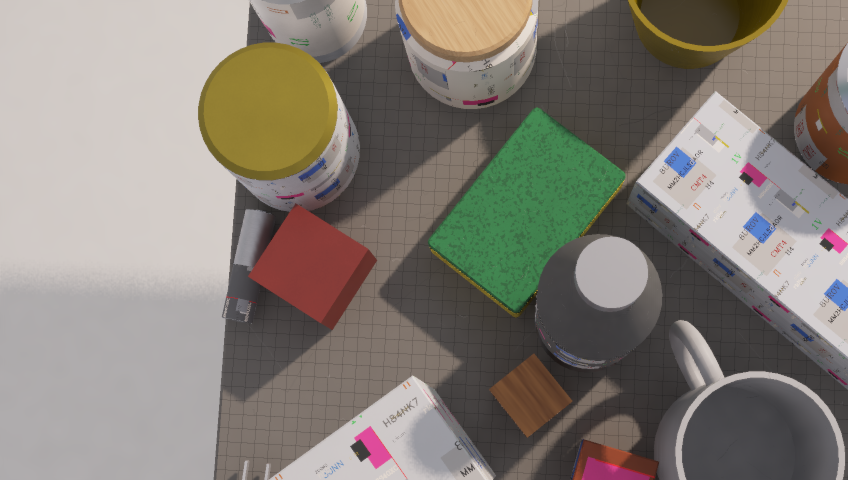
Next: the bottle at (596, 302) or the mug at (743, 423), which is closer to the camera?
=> The bottle is closer to the camera.
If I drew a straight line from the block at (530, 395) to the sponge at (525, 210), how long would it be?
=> About 10.5 cm apart.
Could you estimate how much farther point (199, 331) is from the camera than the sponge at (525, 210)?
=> 92.3 cm, approximately.
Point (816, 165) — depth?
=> Maybe 80.1 cm.
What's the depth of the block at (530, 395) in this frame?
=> 76.2 cm from the camera.
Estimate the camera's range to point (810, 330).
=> 73.8 cm from the camera.
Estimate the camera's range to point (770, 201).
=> Estimated at 74.4 cm.
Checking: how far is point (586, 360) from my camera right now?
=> 69.9 cm, roughly.
